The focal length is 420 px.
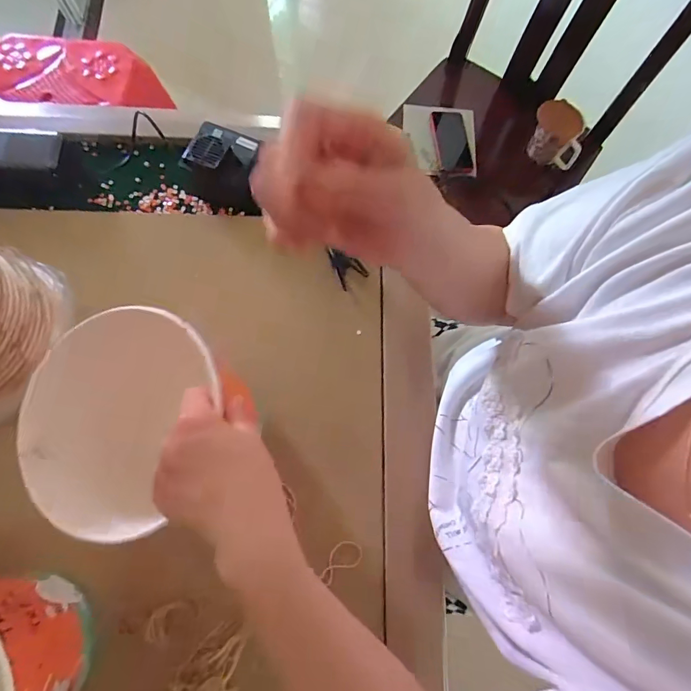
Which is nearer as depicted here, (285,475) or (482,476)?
(482,476)

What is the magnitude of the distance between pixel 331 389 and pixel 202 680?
30.2 cm

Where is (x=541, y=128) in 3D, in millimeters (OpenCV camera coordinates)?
(426, -471, 910)

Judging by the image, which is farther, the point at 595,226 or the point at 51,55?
the point at 51,55

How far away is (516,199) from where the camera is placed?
3.251 feet

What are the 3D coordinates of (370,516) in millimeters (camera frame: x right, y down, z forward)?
(28, 194, 475)

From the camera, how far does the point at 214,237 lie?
502 millimetres

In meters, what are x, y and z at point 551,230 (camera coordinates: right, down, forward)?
(0.161, -0.090, 0.327)

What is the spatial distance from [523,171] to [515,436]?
2.715 ft

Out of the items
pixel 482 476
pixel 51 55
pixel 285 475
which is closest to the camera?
pixel 482 476

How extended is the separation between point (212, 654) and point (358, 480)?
214 mm

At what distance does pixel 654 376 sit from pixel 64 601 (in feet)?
1.569

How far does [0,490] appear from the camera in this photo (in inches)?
18.66

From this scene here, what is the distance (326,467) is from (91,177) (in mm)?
463

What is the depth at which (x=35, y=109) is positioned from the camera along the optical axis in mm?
560

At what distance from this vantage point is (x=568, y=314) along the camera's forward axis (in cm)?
31.1

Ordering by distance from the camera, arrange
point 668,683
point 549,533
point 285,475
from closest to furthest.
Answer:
point 668,683 → point 549,533 → point 285,475

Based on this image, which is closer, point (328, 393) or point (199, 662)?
point (199, 662)

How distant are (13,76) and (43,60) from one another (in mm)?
63

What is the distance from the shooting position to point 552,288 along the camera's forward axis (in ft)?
1.030

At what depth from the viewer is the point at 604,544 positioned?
0.228m

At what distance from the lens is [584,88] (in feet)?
3.383

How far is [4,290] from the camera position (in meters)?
0.380
